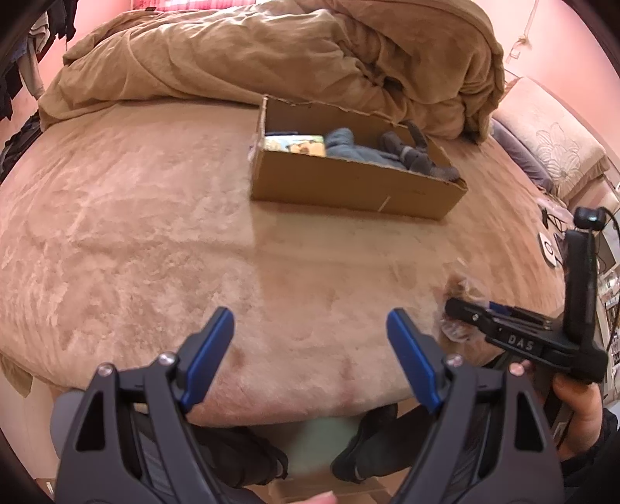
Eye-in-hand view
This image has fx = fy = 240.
Where in the image do you see the rumpled tan duvet, and how far from the camera (in cm)? Return JSON.
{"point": [271, 57], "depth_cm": 30}
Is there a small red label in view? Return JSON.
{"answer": false}
What's the range from the camera to the spot at <195, 302>? (in cm) No need to be exact. Return JSON.
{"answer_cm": 17}
Tell me how far into the scene the spot at <355, 341> sits, measured from the camera. (in cm) No need to be exact. Return JSON.
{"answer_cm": 19}
Find a tan blanket and give the pixel. Return JSON.
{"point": [136, 213]}
